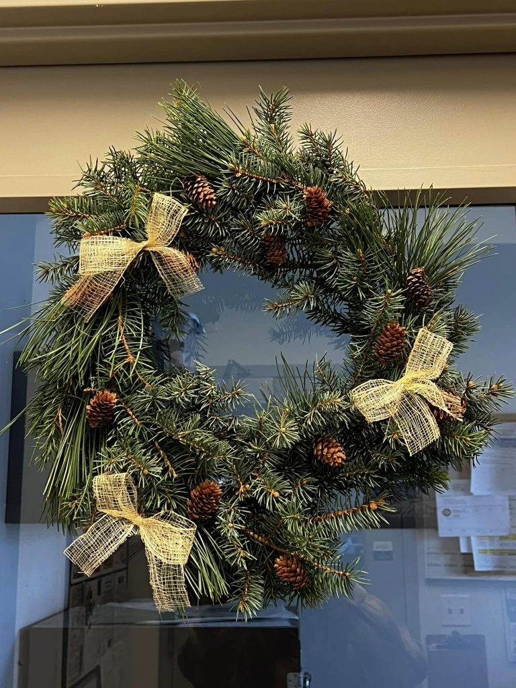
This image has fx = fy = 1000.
Taking depth into account, what's the distance between the pine cone at (391, 344) and the evergreen wreath at (293, 429) in mm? A rough figure will do. Tell me briefly.
Answer: Estimated: 137 mm.
Give an estimate of the distance between the gold mesh ribbon at (151, 531) and the surface at (492, 93). (in mm) A rough figure will do. Tell me briefly.
Answer: ~716 mm
Estimate how far from the lens the pine cone at (391, 344) is. (in mm) A rough figure will do. Tell me briefly.
Answer: 1058 mm from the camera.
How far apart are the ribbon tail at (98, 543) and the surface at (361, 377) in real space, point to point in mm? A rough figure will do. Tell me briefly.
Answer: About 329 mm apart.
How far is the gold mesh ribbon at (151, 531) from where the picture was taken in mm? A rough figure will do. Tell me briefly.
Answer: Roughly 1036 mm.
Where along the depth axis is the surface at (492, 93), counting from the camera in mm? A rough figure will do. Answer in a sentence.
Answer: I'd estimate 1299 mm.
In this picture, how far from the camera is the evergreen wreath at (293, 429) in mm? A rough figure will do. Tell me briefly.
Answer: Estimated at 1055 mm.
Straight-line distance, the surface at (346, 428) to the surface at (134, 361) in mm? A rough figure will do. Tell me briefly.
Answer: approx 242 mm
